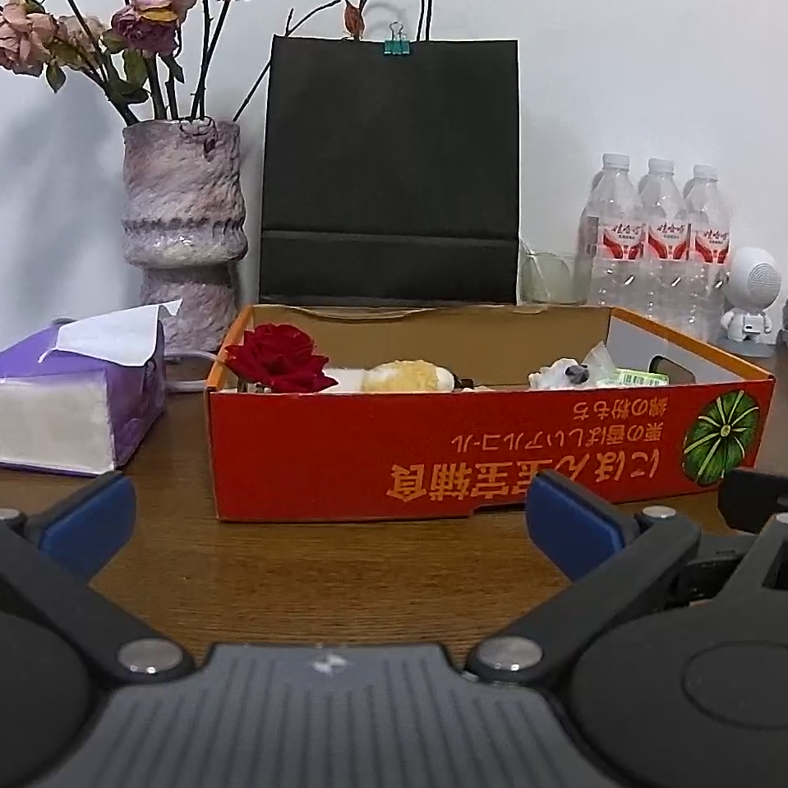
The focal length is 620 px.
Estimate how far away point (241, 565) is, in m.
0.26
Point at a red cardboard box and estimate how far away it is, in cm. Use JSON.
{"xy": [292, 457], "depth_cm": 29.0}
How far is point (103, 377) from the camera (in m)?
0.33
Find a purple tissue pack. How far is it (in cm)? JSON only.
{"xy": [72, 412], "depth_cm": 33.2}
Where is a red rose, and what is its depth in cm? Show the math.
Position in the image: (274, 357)
Opposite edges: (226, 358), (326, 358)
Span in pixels = 326 - 226 = 100 px
True span ≈ 5.8 cm
Depth = focal length · true span / span in pixels = 620 · 5.8 / 100 = 36.0 cm
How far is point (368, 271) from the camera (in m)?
0.60
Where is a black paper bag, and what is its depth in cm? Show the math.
Position in the image: (392, 157)
Opposite edges: (263, 169), (517, 174)
Span in pixels = √((517 - 263)² + (174 - 169)²) = 254 px
True span ≈ 24.7 cm
Depth = focal length · true span / span in pixels = 620 · 24.7 / 254 = 60.3 cm
